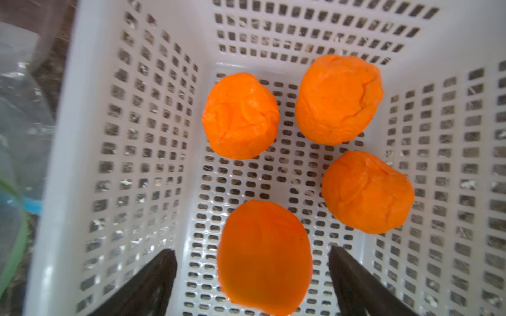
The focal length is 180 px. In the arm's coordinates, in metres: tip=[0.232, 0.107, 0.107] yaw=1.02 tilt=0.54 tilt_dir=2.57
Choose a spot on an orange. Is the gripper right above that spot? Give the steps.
Orange: at (341, 92)
Spot straight below the gripper: (252, 215)
Offset right in the image: about 0.062 m
Offset up in the image: about 0.096 m
Image right, in the arm's axes = (cos(yaw), sin(yaw)) = (cos(1.02), sin(1.02)) = (0.523, 0.852)
Image up, in the arm's axes = (-sin(yaw), cos(yaw)) = (-0.852, 0.523)
Move = offset right * image right + offset up * image up = 0.062 * (0.523, 0.852) + 0.096 * (-0.852, 0.523) = (-0.049, 0.103) m
New position = tip + move = (0.232, 0.107) + (-0.049, 0.103) = (0.183, 0.210) m
Length of the move = sqrt((-0.049)^2 + 0.103^2) = 0.114 m
Lined up (within 0.02 m)? 0.114 >= 0.02, so no
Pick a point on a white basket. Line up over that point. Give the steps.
White basket: at (434, 45)
Spot straight below the gripper: (252, 215)
Offset right in the image: about 0.142 m
Offset up in the image: about 0.135 m
Image right, in the arm's axes = (cos(yaw), sin(yaw)) = (cos(1.02), sin(1.02)) = (0.523, 0.852)
Image up, in the arm's axes = (-sin(yaw), cos(yaw)) = (-0.852, 0.523)
Move = offset right * image right + offset up * image up = 0.142 * (0.523, 0.852) + 0.135 * (-0.852, 0.523) = (-0.041, 0.192) m
New position = tip + move = (0.232, 0.107) + (-0.041, 0.192) = (0.191, 0.299) m
Length of the move = sqrt((-0.041)^2 + 0.192^2) = 0.196 m
Already lined up (within 0.02 m)? 0.196 >= 0.02, so no
